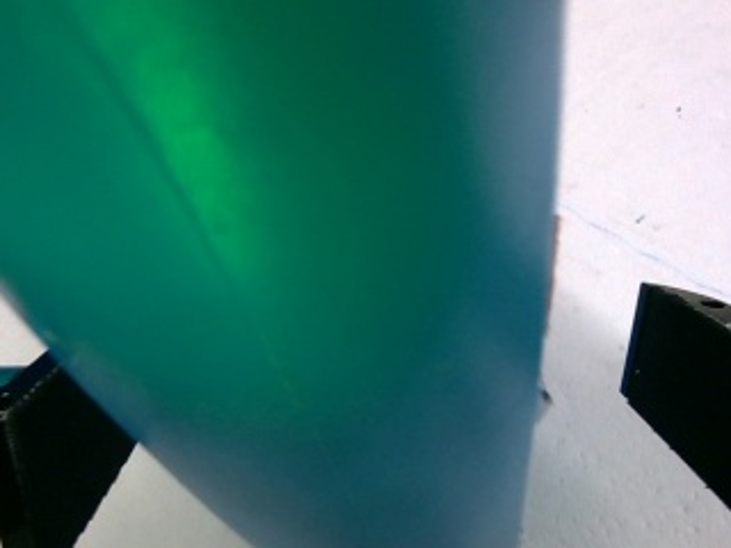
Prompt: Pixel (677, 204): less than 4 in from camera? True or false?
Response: False

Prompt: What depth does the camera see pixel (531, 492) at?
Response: The camera is 12.9 cm from pixel (531, 492).

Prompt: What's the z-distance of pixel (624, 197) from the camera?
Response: Estimated at 19.4 cm.

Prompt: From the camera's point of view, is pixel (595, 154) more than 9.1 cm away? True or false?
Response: True

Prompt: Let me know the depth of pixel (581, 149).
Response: The camera is 21.5 cm from pixel (581, 149).

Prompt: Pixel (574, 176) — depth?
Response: That's 20.6 cm.

